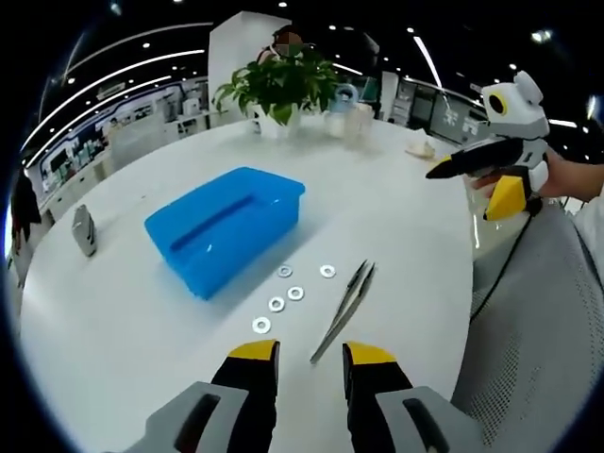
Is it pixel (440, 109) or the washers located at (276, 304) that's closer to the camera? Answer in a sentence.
Comparing pixel (440, 109) with the washers located at (276, 304), the nearer to the camera is the washers located at (276, 304).
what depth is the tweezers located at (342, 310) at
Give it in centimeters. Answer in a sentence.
From the viewpoint of this photo, the tweezers located at (342, 310) is 17.5 centimeters away.
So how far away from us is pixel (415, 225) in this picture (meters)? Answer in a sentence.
Measured from the camera, pixel (415, 225) is 0.278 meters away.
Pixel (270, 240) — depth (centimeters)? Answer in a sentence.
From where the picture was taken, pixel (270, 240) is about 22.6 centimeters away.
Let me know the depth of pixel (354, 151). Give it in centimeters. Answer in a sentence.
Relative to the camera, pixel (354, 151) sits at a depth of 52.4 centimeters.
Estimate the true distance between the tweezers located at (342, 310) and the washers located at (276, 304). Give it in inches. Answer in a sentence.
As the crow flies, the tweezers located at (342, 310) to the washers located at (276, 304) is 2.4 inches.
